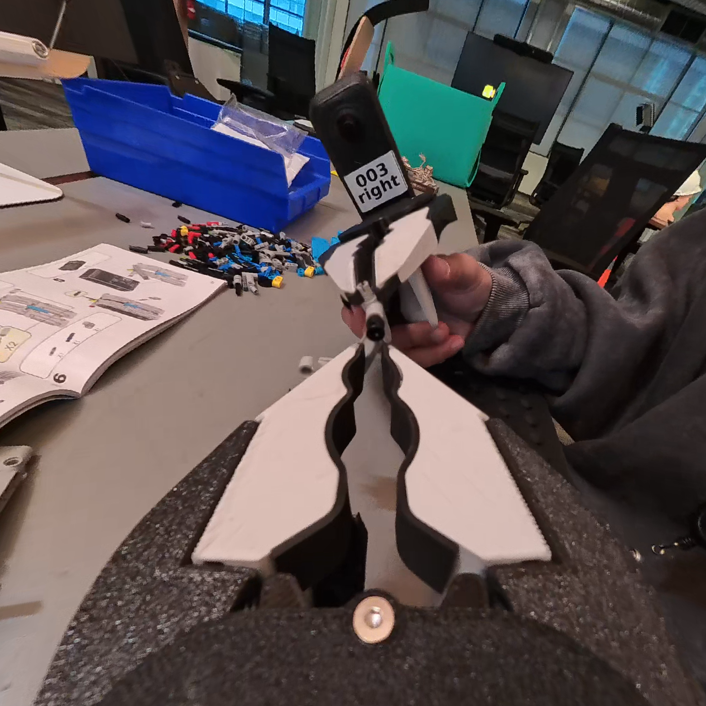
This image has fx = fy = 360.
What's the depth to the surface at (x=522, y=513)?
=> approximately 6.6 cm
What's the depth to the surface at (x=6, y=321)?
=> approximately 25.9 cm
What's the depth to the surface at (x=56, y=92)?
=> approximately 378.4 cm
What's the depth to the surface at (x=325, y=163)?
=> approximately 65.6 cm
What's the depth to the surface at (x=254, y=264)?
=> approximately 43.4 cm
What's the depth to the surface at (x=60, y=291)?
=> approximately 30.6 cm
